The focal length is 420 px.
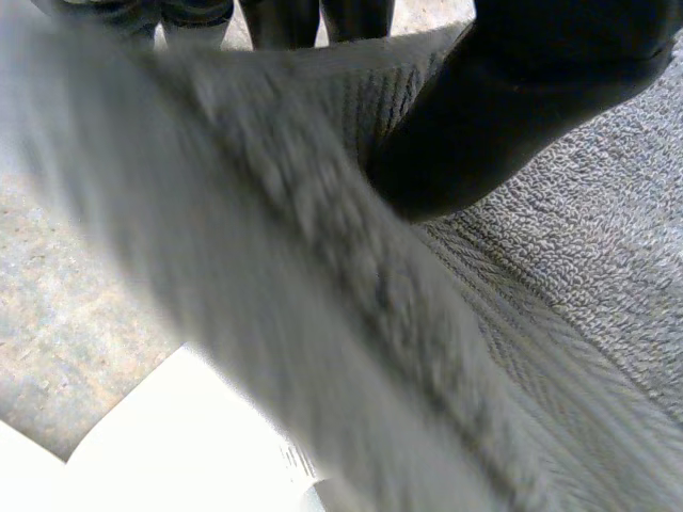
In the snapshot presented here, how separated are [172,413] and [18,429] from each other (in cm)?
23.7

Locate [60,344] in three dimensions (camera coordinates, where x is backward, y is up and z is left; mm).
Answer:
(-533, -109, 362)

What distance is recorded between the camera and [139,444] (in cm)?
44.1

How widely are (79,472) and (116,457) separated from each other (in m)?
0.070

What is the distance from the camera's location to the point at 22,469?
1.526 ft

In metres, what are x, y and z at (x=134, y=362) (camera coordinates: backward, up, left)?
(-0.573, -0.141, 0.285)

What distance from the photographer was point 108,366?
1.835ft

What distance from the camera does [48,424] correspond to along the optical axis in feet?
1.759

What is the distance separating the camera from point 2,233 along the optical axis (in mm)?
494

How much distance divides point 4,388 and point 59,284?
14.2cm

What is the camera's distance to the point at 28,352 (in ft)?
1.700

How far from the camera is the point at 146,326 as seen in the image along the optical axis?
57.6 centimetres

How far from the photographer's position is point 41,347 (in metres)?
0.524

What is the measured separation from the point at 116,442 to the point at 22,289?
22.0 cm

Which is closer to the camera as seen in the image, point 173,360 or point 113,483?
point 113,483

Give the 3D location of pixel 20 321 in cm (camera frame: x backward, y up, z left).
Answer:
(-51.1, -7.7, 39.6)

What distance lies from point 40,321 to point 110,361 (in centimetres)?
9.8

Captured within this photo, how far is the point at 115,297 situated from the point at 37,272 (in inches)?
3.62

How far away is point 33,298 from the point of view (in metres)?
0.515
